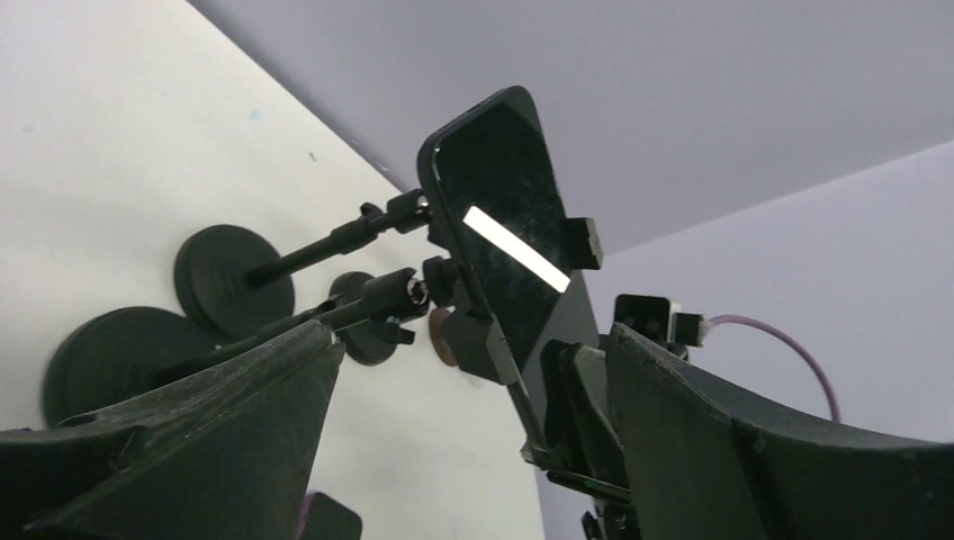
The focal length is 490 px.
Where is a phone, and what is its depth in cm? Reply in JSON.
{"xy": [485, 168], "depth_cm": 17.1}
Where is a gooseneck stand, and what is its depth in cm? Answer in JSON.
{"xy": [233, 272], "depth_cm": 40.7}
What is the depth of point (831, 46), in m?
0.637
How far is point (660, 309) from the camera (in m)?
0.338
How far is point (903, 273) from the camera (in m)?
0.783
